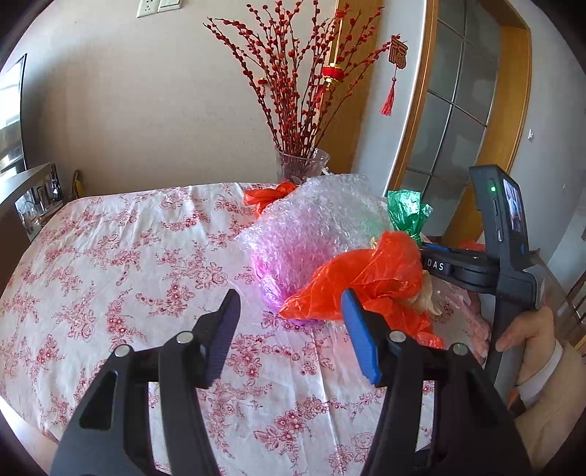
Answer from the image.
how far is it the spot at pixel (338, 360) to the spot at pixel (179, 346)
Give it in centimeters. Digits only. 14.3
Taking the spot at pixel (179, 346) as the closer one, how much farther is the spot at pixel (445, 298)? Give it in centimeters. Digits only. 17.2
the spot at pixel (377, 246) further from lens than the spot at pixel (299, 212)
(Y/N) N.
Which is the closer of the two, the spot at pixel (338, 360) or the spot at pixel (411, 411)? spot at pixel (411, 411)
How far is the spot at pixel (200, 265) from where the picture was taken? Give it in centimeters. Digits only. 23.1
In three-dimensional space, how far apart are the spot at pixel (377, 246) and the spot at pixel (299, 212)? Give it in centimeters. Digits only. 7.9
